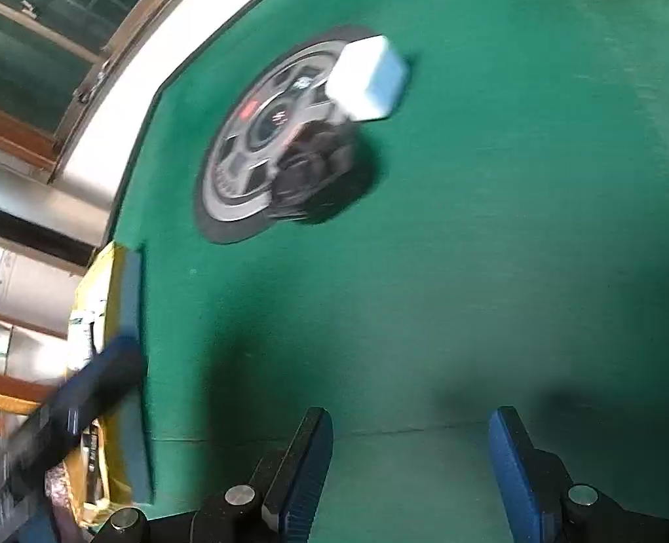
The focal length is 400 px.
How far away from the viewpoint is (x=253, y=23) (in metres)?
0.515

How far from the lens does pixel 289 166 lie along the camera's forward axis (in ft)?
0.779

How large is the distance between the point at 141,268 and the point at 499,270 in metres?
0.399

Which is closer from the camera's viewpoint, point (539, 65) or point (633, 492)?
point (633, 492)

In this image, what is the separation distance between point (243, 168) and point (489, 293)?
24.4 centimetres

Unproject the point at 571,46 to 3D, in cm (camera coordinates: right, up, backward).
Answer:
(12.1, 13.0, -16.9)

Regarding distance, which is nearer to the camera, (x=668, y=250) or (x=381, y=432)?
(x=668, y=250)

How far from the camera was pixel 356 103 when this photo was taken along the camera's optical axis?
0.736 ft

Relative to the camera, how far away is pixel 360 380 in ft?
0.609

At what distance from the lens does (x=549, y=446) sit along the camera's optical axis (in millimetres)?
120

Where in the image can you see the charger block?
[367,77]

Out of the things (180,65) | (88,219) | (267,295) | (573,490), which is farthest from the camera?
(88,219)

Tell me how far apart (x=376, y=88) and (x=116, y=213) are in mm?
538

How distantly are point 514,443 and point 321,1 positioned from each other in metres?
0.473

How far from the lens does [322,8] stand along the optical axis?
37.7 centimetres

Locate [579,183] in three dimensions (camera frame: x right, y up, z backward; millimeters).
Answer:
(102, 41, -146)

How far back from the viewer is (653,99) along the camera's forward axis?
131mm

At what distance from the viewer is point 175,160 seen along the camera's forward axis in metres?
0.475
